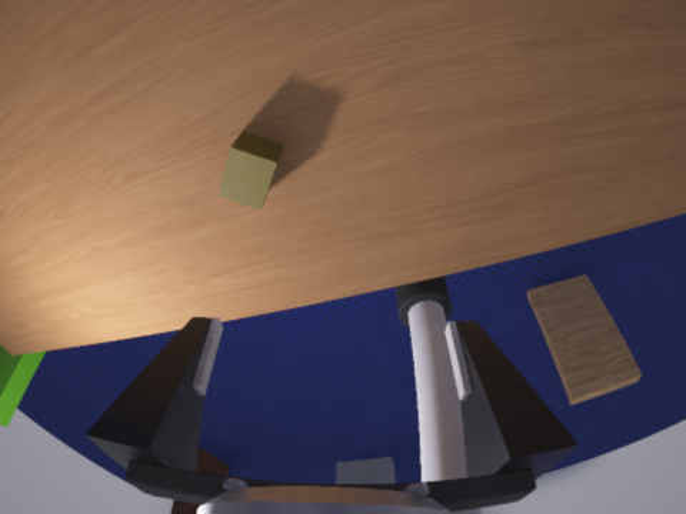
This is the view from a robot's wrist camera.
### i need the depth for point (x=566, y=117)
0.400 metres

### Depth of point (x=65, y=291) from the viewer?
0.621 metres

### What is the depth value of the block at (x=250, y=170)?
0.405 metres

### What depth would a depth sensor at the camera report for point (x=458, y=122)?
0.417 metres

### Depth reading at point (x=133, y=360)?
1.980 metres

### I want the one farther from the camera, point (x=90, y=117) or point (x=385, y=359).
point (x=385, y=359)

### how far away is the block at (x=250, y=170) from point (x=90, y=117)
0.258 metres

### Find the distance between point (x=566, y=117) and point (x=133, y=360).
2.369 metres

